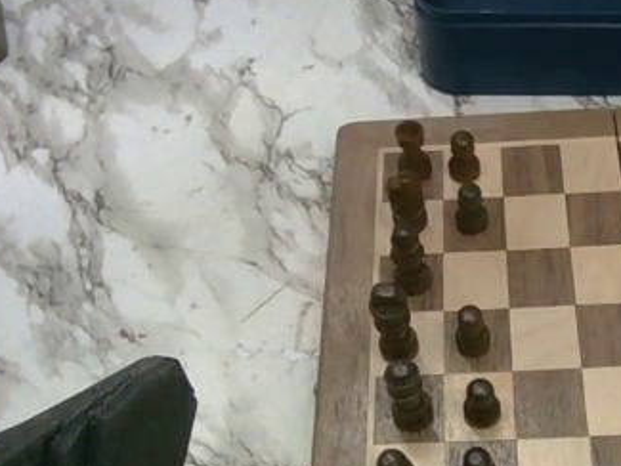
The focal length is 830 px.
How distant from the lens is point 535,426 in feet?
1.091

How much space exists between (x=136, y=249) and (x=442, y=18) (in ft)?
0.655

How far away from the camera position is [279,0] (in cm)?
54.1

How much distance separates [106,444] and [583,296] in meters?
0.283

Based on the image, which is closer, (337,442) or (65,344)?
(337,442)

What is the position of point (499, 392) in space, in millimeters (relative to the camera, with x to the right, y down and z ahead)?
(81, 68, 344)

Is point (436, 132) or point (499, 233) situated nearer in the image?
point (499, 233)

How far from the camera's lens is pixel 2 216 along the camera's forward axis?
0.485m

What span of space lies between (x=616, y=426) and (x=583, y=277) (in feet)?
0.235

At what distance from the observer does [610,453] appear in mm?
320

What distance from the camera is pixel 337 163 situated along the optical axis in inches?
16.91

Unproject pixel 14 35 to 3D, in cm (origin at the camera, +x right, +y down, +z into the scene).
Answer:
(-18.3, -12.4, 56.6)

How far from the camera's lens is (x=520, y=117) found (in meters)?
0.422

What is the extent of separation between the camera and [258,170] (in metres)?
0.469

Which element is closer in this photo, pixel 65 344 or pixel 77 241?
pixel 65 344

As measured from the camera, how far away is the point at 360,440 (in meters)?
0.347

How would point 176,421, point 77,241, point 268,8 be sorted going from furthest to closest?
point 268,8 > point 77,241 > point 176,421

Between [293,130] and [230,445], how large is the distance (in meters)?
0.183

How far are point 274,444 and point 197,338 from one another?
0.226ft

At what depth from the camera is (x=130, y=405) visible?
0.422 feet

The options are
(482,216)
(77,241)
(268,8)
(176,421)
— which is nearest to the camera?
(176,421)

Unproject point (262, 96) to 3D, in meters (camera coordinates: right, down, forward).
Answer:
(-0.025, -0.079, 0.498)

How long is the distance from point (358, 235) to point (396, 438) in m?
0.104
